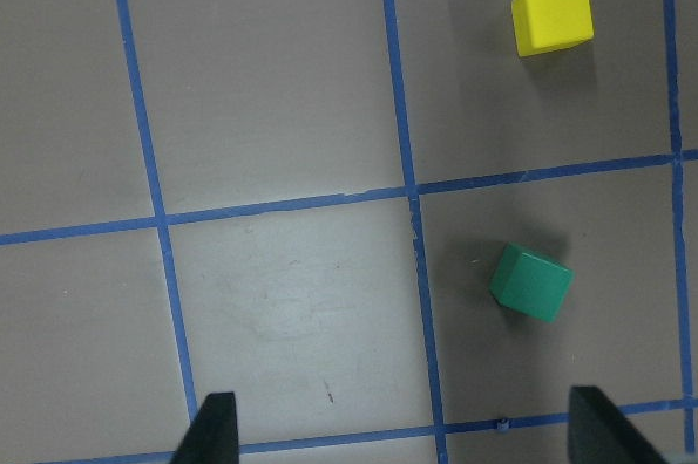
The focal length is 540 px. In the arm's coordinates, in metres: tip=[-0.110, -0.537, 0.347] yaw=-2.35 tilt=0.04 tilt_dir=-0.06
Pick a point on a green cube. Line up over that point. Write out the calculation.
Green cube: at (532, 281)
Spot straight below the gripper: (383, 236)
Offset right in the picture ≈ 0.125 m
Offset up in the picture ≈ -0.034 m
Picture right, in the arm's axes = (cos(yaw), sin(yaw)) = (cos(-2.35), sin(-2.35)) = (-0.703, -0.711)
Picture up, in the arm's axes = (-sin(yaw), cos(yaw)) = (0.711, -0.703)
Move = offset right * picture right + offset up * picture up = 0.125 * (-0.703, -0.711) + (-0.034) * (0.711, -0.703) = (-0.112, -0.065) m
Goal = tip + move = (-0.110, -0.537) + (-0.112, -0.065) = (-0.222, -0.602) m
Length of the move = sqrt((-0.112)^2 + (-0.065)^2) = 0.129 m
Lined up before moving (within 0.02 m)? 0.129 >= 0.02, so no
